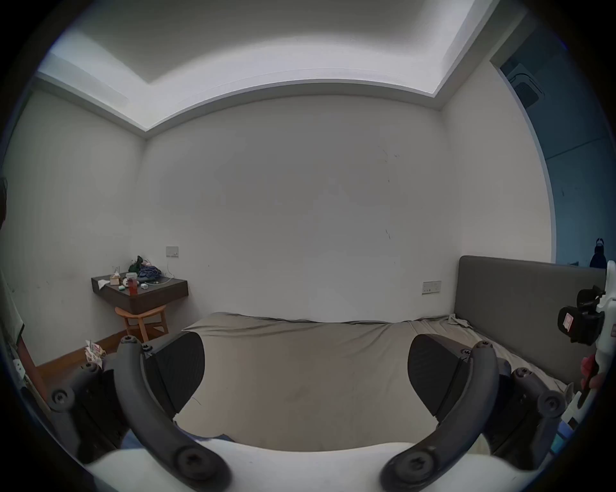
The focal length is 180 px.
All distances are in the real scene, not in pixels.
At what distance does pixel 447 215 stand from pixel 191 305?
2289 mm

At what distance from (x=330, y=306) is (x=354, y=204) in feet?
2.431

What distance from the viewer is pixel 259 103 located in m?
1.279

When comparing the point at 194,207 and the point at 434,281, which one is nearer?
the point at 434,281

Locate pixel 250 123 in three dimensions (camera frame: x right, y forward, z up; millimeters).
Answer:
(-495, 1289, 1059)

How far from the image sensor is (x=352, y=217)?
1228 mm

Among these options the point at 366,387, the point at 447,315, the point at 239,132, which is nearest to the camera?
the point at 366,387

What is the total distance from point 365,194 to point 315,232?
0.446 meters

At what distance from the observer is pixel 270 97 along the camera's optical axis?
1248 millimetres

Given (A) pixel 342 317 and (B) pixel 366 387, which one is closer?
(B) pixel 366 387

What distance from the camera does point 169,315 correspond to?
1.412 m

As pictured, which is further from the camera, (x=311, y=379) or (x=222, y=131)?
(x=222, y=131)

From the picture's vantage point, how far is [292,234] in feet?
4.174

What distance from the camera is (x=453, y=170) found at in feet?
3.634

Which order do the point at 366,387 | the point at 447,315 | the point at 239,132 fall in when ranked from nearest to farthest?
the point at 366,387 < the point at 447,315 < the point at 239,132

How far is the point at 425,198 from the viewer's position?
3.800 ft

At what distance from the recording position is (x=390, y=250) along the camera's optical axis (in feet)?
3.953

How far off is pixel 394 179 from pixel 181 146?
77.84 inches

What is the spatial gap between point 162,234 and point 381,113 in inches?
88.59

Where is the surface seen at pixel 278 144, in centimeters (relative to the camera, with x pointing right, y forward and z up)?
(-22.9, 126.9, 79.8)

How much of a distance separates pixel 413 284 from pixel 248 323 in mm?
1237

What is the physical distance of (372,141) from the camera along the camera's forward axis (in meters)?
1.189

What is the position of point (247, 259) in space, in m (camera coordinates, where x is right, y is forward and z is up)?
(-0.455, 1.309, -0.094)
